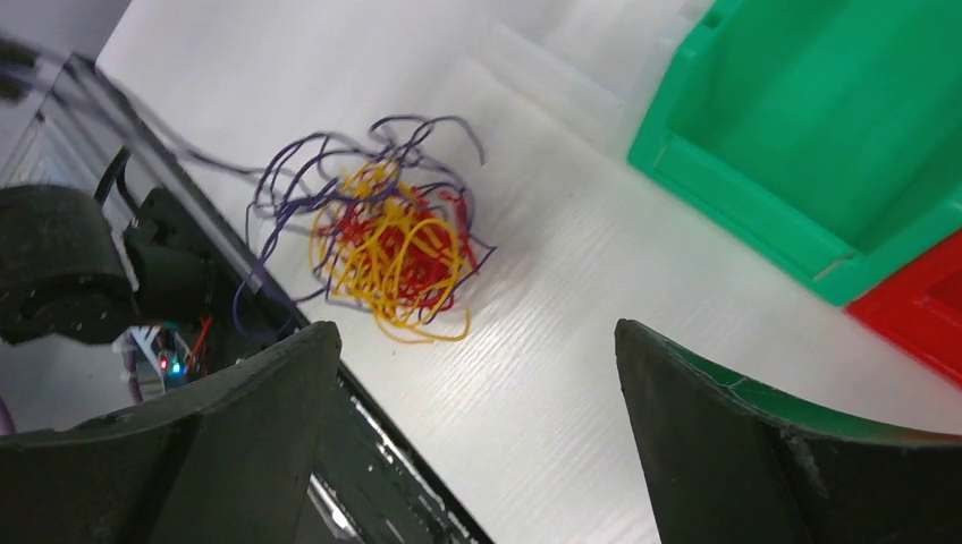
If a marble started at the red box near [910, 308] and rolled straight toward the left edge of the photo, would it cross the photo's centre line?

Yes

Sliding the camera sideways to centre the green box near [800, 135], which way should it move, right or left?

Right

